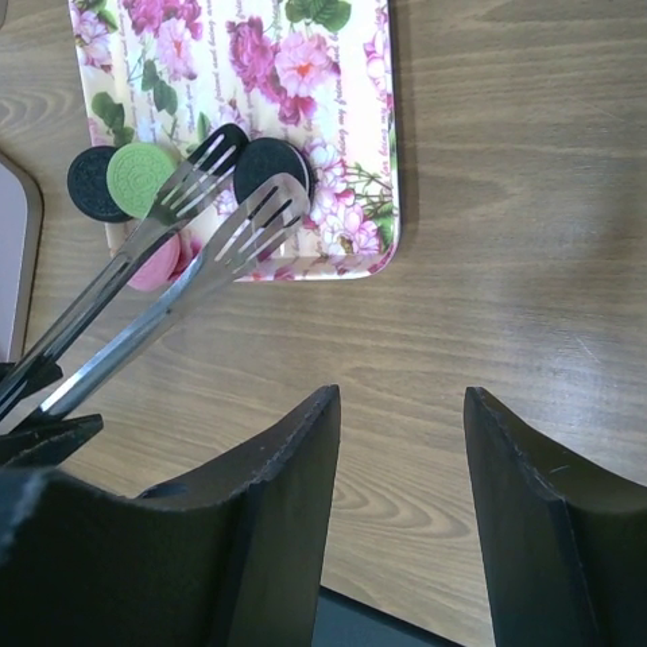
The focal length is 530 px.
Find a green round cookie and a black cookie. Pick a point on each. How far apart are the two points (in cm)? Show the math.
Green round cookie: pixel (140, 167), depth ≈ 30.6 cm
Black cookie: pixel (86, 175), depth ≈ 31.7 cm
Gap in the image plane ≈ 3.8 cm
Depth gap = 31.7 - 30.6 = 1.1 cm
Straight-line distance = sqrt(gap in the image plane^2 + depth gap^2) = sqrt(3.8^2 + 1.1^2) = 4.0 cm
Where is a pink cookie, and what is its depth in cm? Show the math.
Location: (155, 272)
Edge pixels: (140, 290), (180, 248)
Apparent span = sqrt((180 - 140)^2 + (290 - 248)^2) = 58 px
True span ≈ 3.6 cm
Depth = focal length * true span / apparent span = 530 * 3.6 / 58 = 32.9 cm
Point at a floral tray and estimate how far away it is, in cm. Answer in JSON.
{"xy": [295, 70], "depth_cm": 26.2}
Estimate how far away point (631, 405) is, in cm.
22.3
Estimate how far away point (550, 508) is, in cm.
6.7
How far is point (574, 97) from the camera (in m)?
0.209
